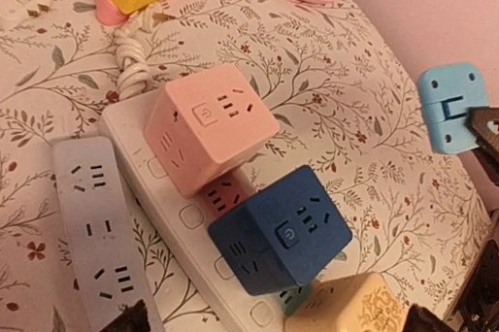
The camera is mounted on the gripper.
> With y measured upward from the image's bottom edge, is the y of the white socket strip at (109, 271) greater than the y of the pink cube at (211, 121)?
No
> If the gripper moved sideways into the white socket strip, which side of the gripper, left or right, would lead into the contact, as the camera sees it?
Left
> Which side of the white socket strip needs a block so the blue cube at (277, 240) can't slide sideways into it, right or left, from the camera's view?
Right
